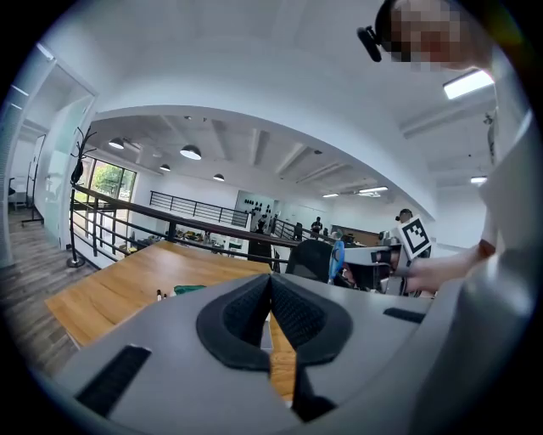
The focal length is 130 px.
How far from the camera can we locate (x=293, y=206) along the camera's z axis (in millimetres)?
7529

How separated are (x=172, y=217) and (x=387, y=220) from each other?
21.458 ft

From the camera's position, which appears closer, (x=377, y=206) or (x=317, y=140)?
(x=317, y=140)

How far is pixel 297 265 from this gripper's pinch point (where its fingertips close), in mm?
738

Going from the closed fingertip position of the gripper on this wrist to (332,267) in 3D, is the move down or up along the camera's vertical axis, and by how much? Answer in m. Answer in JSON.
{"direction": "down", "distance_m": 0.050}

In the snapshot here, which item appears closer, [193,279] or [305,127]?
[193,279]

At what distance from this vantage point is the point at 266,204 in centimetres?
814.5

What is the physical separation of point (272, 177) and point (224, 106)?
6.191 meters

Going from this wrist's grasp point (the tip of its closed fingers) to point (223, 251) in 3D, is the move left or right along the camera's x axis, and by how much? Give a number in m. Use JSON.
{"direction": "left", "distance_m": 0.482}

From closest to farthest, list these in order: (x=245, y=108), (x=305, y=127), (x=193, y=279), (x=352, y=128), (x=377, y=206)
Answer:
(x=193, y=279) → (x=245, y=108) → (x=305, y=127) → (x=352, y=128) → (x=377, y=206)

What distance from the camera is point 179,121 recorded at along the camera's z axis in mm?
3167

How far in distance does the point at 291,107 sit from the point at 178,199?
23.892 feet

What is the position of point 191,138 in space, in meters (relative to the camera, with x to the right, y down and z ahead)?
(-3.235, -3.124, 4.281)

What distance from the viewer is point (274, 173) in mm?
7018

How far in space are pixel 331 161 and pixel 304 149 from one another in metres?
1.204

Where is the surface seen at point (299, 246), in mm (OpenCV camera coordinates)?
(176, 200, 763)

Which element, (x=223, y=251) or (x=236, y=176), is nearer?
(x=223, y=251)

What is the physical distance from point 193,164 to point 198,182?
1044 mm

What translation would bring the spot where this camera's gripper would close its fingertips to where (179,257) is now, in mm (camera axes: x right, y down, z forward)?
(-684, 270, 696)

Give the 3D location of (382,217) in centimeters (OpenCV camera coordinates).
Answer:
(469.7, 14.9, 437.4)

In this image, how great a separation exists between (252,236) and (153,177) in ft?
26.675

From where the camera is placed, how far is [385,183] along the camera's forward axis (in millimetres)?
1782

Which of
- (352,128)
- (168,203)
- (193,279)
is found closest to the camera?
(193,279)

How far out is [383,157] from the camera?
1594 millimetres

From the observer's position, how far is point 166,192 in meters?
5.951

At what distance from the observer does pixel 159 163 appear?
5277 millimetres

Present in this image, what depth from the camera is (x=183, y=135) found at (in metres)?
4.037
